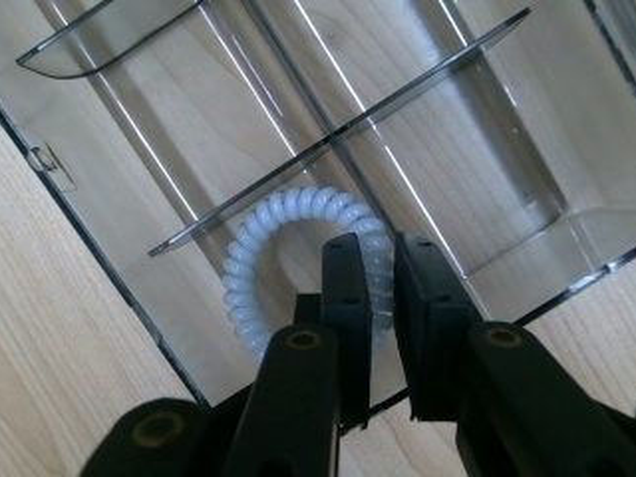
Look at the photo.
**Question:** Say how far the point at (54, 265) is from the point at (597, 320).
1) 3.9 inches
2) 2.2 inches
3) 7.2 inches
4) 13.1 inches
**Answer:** 3)

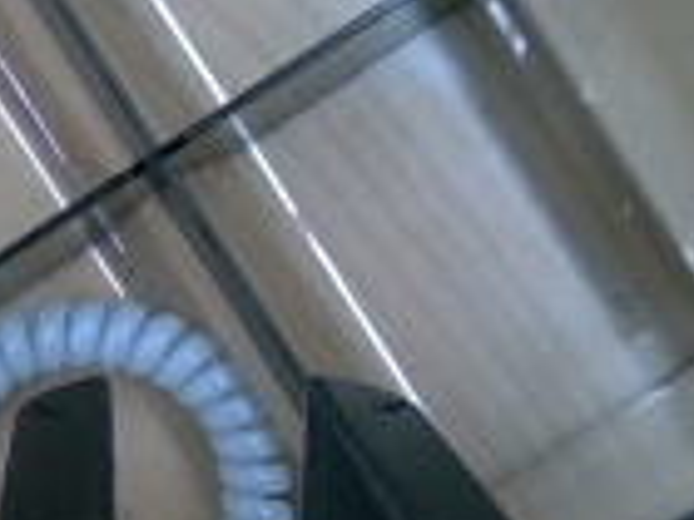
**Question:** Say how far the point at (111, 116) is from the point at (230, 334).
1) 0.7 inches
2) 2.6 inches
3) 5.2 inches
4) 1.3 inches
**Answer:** 4)

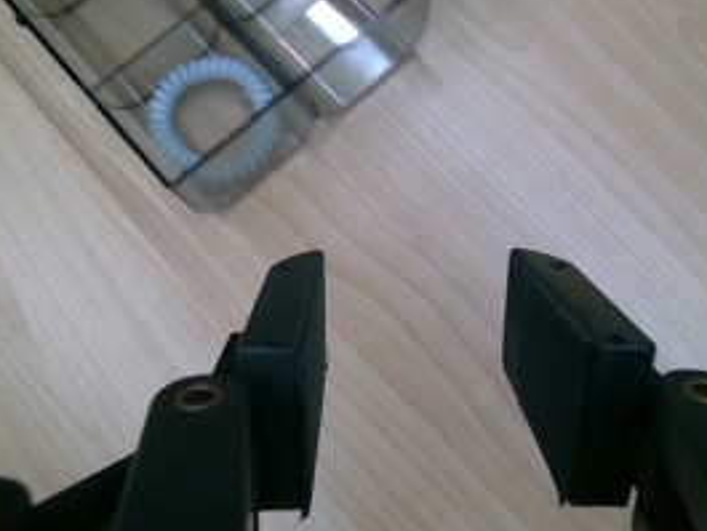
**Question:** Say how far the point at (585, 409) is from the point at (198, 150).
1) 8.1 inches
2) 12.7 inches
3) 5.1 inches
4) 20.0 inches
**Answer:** 1)

